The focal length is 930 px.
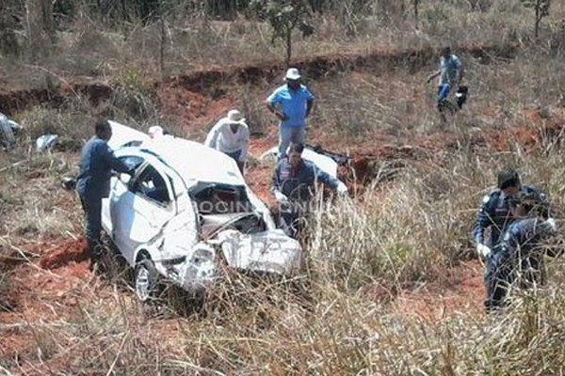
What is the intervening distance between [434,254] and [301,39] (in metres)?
15.4

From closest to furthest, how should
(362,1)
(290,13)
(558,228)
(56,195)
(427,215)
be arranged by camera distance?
(558,228) < (427,215) < (56,195) < (290,13) < (362,1)

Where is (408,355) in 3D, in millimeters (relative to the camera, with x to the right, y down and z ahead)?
(757, 1012, 5582)

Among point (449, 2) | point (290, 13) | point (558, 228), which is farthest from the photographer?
point (449, 2)

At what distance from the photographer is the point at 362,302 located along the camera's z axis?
254 inches

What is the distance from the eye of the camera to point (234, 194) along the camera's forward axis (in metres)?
10.1

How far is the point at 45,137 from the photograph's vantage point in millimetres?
15695

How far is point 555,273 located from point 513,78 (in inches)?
628

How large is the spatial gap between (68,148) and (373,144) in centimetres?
544

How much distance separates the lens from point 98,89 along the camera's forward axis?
62.0ft

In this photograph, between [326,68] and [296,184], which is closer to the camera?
[296,184]

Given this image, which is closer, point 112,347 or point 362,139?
point 112,347

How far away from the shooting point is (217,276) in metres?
7.82

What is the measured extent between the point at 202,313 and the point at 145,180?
3.11 metres

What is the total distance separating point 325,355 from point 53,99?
13.8m

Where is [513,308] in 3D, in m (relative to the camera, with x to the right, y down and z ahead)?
(1.50, 0.78, 6.02)

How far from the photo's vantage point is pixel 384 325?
19.4 feet

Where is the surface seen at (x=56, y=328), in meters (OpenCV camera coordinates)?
(-1.76, 1.10, 7.22)

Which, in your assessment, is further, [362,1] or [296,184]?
[362,1]

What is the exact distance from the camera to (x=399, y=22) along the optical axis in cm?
2714

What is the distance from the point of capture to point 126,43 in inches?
867

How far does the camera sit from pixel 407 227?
10.2 meters

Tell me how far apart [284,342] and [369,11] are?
77.3 feet
